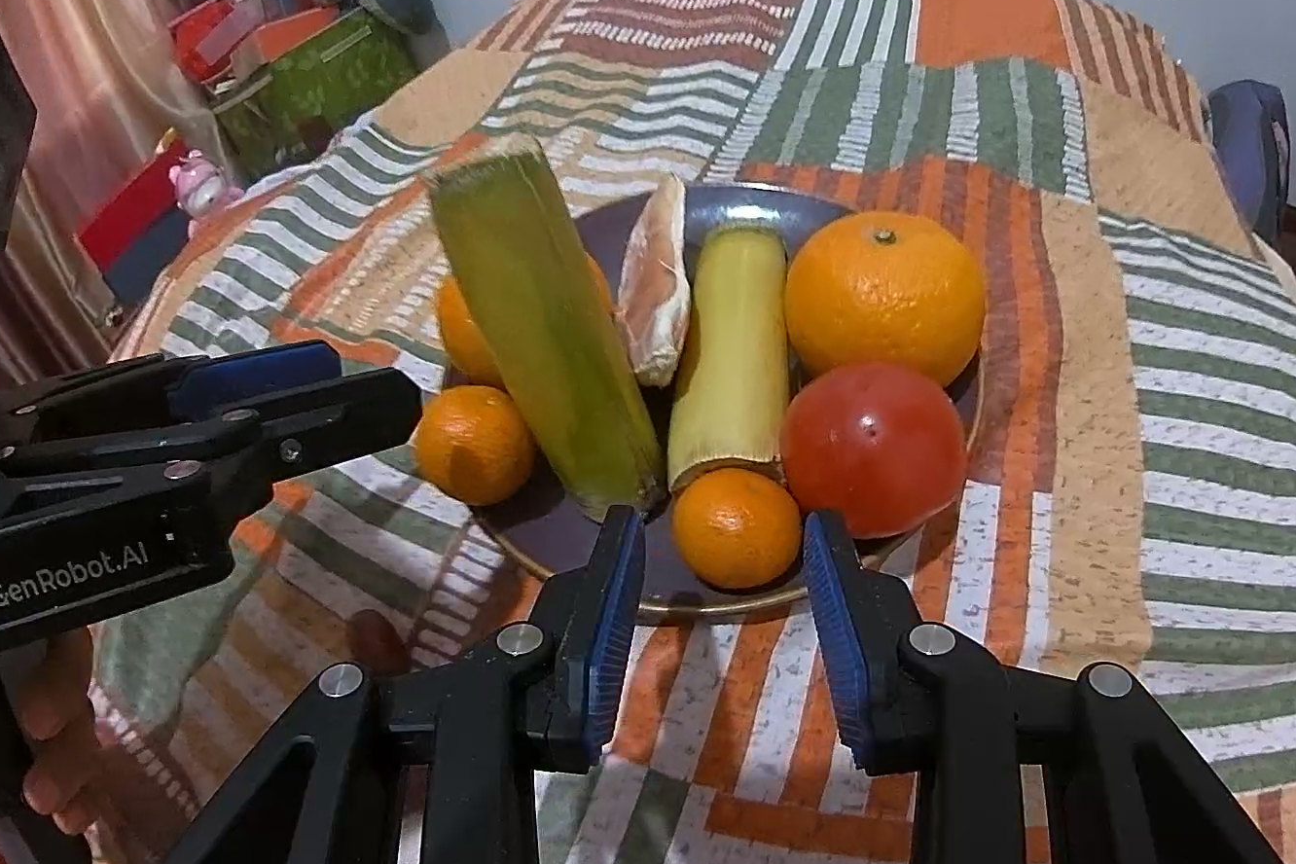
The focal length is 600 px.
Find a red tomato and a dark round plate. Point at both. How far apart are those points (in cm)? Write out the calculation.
Red tomato: pixel (869, 436), depth ≈ 14.3 cm
Dark round plate: pixel (539, 524), depth ≈ 17.6 cm
Difference across the image ≈ 9.6 cm
Depth difference = 17.6 − 14.3 = 3.3 cm
Distance = √(difference across the image² + depth difference²) = √(9.6² + 3.3²) = 10.2 cm
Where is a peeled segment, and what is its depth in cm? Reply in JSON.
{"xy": [652, 292], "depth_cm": 19.2}
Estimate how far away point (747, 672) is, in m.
0.152
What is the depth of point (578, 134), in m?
0.351
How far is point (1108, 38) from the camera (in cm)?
33.5
